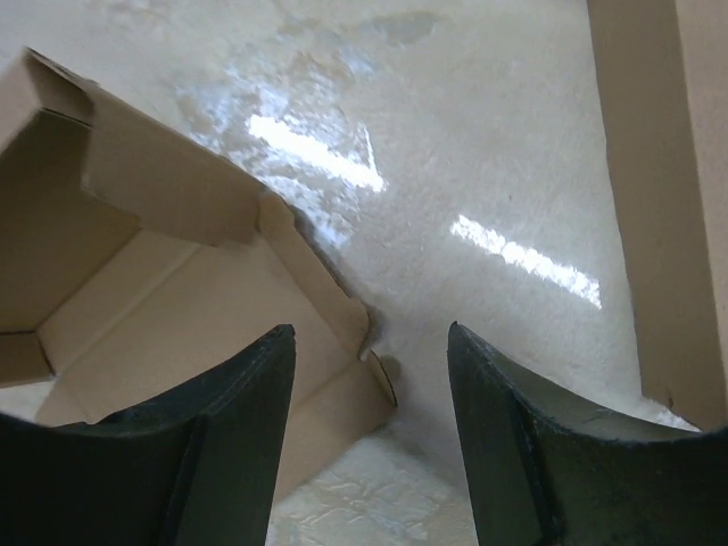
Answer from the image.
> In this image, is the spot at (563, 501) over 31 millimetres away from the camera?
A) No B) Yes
B) Yes
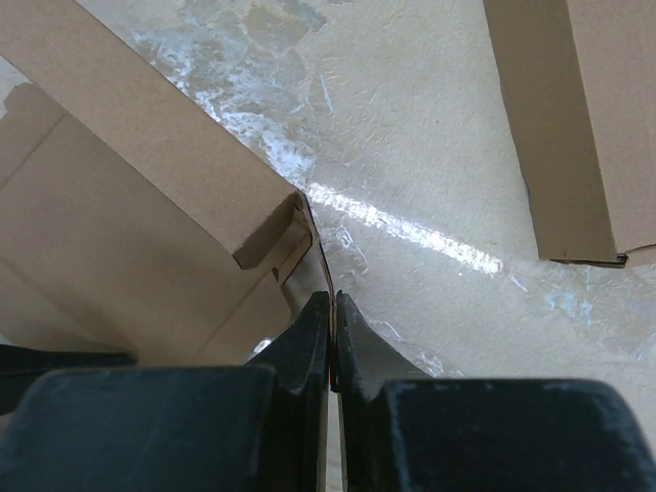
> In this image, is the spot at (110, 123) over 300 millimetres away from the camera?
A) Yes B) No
B) No
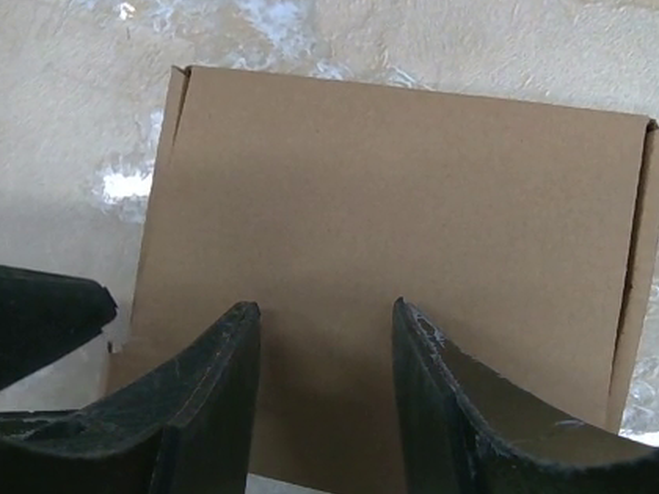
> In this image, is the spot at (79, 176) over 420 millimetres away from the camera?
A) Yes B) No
B) No
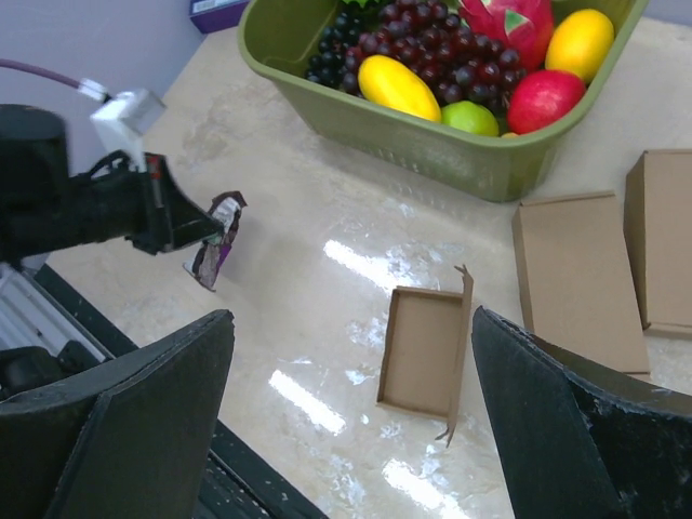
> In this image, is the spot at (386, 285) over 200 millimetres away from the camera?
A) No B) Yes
B) Yes
